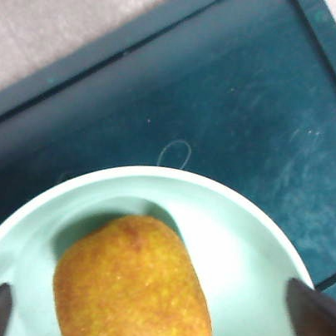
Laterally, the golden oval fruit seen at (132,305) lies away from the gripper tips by 0.7cm to the left.
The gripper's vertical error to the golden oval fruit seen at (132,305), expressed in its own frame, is 1.0cm down.
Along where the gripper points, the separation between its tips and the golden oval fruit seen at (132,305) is 0.6cm.
